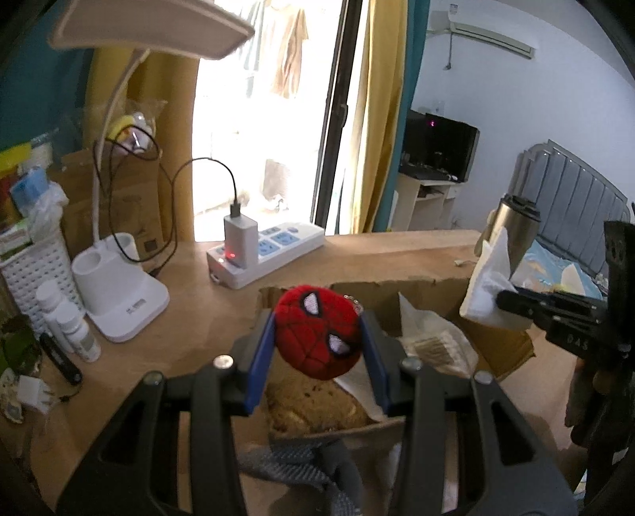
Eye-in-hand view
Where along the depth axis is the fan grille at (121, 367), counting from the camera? I don't see any fan grille in this image.
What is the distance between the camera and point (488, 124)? Maybe 141.3 centimetres.
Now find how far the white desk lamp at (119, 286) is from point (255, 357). About 23.9 centimetres apart.
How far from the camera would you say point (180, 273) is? Looks like 30.3 centimetres.
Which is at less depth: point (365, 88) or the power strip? The power strip is nearer.
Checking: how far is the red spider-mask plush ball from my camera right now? Depth: 10.7 centimetres.
